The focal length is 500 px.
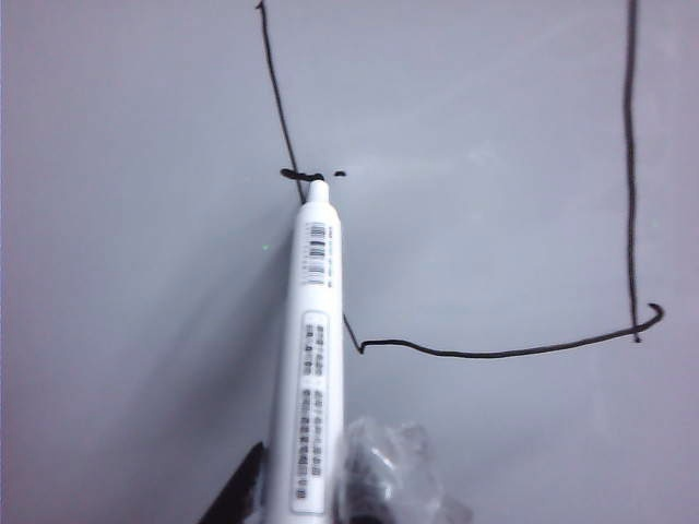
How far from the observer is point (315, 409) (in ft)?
0.337

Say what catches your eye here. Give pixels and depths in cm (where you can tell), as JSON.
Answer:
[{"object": "whiteboard", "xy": [131, 272]}, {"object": "marker pen", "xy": [312, 360], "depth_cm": 11.1}]

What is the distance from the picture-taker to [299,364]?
4.31 inches

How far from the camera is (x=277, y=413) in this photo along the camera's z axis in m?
0.103

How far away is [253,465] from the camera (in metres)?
0.087

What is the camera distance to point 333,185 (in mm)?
164

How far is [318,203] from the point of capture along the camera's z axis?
0.148 meters
